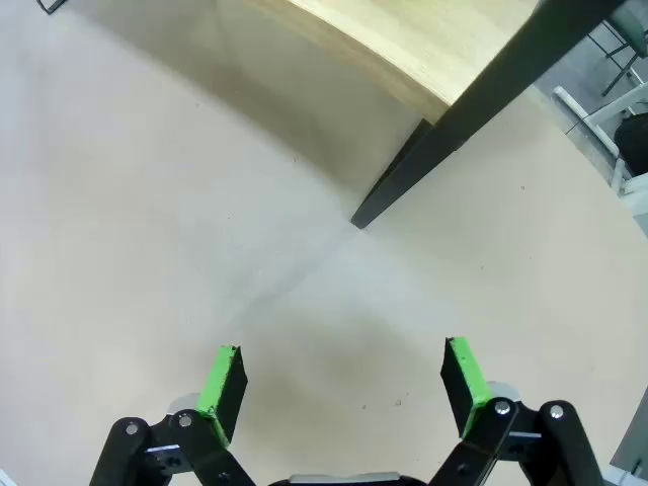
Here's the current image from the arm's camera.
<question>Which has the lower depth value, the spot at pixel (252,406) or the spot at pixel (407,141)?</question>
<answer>The spot at pixel (252,406).</answer>
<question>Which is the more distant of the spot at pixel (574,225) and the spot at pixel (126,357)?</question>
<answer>The spot at pixel (574,225).</answer>
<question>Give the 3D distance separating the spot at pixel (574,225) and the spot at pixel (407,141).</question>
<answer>184 mm.</answer>
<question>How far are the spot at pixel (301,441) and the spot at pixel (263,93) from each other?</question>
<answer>269 mm.</answer>
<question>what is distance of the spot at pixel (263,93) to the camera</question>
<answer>270 mm.</answer>
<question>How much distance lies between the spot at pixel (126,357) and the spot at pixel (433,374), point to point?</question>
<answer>231 mm.</answer>
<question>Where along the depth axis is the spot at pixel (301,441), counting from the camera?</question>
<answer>240 mm.</answer>
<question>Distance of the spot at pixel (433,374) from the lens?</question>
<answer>257 mm.</answer>
